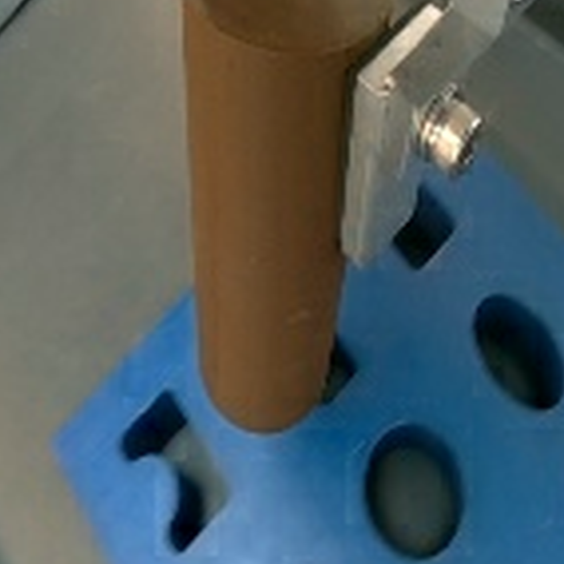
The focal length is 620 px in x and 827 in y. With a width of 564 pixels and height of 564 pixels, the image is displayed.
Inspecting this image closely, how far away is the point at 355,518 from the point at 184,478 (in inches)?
3.34

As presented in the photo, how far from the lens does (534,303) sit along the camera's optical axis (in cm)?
28.2

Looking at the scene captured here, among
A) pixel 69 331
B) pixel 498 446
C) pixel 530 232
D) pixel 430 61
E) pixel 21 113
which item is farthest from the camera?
pixel 21 113

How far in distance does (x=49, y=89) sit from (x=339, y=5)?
346mm

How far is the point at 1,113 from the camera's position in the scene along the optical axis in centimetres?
41.2

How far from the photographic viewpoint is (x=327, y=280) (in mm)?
151

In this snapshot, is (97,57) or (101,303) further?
(97,57)

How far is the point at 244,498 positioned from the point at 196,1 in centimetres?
19.5

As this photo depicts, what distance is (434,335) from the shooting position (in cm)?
28.3

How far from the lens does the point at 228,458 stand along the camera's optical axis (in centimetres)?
28.0

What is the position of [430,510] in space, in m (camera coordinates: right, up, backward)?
(0.073, -0.084, -0.307)

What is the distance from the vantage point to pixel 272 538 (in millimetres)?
268

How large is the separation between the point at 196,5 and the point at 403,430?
0.667 ft

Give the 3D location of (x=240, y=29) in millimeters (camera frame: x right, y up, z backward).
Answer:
(-7, 34, -110)

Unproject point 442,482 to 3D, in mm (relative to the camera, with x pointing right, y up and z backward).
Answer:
(79, -74, -307)

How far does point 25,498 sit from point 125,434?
9.0 centimetres

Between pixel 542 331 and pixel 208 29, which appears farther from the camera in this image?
pixel 542 331

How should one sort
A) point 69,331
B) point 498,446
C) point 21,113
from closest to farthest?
point 498,446, point 69,331, point 21,113

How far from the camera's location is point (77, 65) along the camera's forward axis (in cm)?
41.5

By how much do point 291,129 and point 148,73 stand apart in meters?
0.31

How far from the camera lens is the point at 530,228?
0.955 ft

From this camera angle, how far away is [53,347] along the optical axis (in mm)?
361

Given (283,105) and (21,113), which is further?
(21,113)
